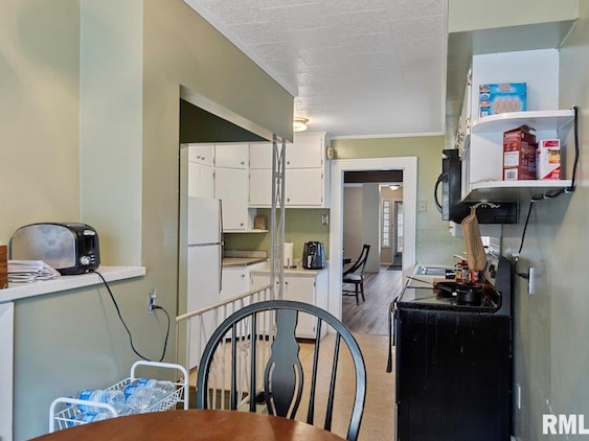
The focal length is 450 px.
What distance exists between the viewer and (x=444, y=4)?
7.00 ft

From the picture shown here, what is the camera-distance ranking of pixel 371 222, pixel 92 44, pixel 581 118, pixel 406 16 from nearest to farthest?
1. pixel 581 118
2. pixel 92 44
3. pixel 406 16
4. pixel 371 222

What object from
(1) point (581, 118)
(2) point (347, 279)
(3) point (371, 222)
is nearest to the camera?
(1) point (581, 118)

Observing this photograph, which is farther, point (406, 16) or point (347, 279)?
point (347, 279)

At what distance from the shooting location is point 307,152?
17.4 feet

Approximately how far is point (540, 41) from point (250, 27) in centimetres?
141

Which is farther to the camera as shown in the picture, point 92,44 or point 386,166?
point 386,166

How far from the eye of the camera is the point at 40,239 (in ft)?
5.08

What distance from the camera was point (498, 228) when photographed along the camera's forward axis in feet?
11.0

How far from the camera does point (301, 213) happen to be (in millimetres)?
5614

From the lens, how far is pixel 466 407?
2.41 meters

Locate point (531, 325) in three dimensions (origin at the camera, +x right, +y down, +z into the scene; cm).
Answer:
(114, 50, 218)

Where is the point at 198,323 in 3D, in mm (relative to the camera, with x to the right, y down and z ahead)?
(-808, 865, 3815)

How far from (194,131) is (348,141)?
2.46 m

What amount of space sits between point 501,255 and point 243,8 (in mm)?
2393

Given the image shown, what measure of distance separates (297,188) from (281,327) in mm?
4014

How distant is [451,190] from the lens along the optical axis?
9.51 ft

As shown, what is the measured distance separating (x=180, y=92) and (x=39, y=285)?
1175 mm

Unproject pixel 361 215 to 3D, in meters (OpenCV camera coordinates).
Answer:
(1.67, -0.12, 11.31)

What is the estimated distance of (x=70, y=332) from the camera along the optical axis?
1.55 meters

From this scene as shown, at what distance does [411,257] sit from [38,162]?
13.9ft

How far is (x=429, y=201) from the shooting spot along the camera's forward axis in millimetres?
5208
